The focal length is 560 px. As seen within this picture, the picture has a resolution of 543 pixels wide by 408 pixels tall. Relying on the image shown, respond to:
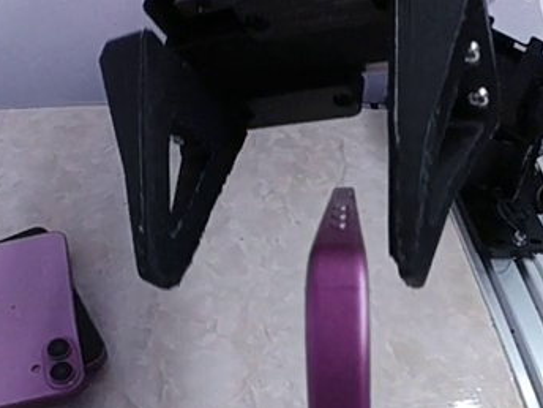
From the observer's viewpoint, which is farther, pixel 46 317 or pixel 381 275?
pixel 381 275

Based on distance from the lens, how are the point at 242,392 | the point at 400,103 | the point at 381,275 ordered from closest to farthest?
1. the point at 400,103
2. the point at 242,392
3. the point at 381,275

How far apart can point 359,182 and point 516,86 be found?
162 mm

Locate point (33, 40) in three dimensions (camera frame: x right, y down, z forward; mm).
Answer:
(-284, -195, 608)

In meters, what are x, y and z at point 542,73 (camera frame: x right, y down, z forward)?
(0.210, -0.107, 0.397)

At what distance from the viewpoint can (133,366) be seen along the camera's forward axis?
13.07 inches

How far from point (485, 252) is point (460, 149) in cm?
29.6

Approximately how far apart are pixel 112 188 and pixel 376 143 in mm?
256

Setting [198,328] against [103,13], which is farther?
[103,13]

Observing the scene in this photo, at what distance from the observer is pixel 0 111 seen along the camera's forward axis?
0.568 metres

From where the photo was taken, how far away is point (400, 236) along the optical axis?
0.128 metres

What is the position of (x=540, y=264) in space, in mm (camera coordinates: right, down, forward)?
(217, 47, 414)

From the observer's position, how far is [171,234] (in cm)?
16.9

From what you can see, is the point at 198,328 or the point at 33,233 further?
the point at 33,233

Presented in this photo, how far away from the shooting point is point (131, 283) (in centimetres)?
38.6

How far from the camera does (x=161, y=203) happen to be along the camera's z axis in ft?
0.537

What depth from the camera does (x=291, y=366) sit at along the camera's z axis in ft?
1.110

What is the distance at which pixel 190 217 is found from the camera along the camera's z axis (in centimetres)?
18.0

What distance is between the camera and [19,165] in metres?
0.492

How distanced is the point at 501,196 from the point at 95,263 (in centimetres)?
33.9

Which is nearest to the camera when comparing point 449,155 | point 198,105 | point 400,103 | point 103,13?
point 400,103

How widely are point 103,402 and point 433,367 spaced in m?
0.209

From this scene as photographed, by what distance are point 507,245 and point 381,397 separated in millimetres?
180
